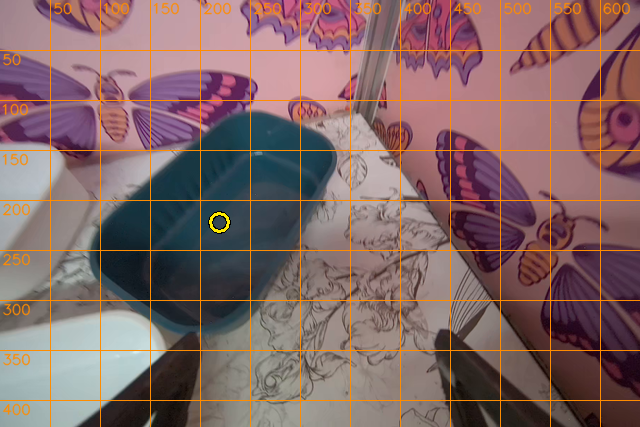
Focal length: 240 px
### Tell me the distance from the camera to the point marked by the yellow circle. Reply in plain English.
Somewhere near 12.1 inches.

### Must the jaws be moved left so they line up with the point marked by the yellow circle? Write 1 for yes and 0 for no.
1

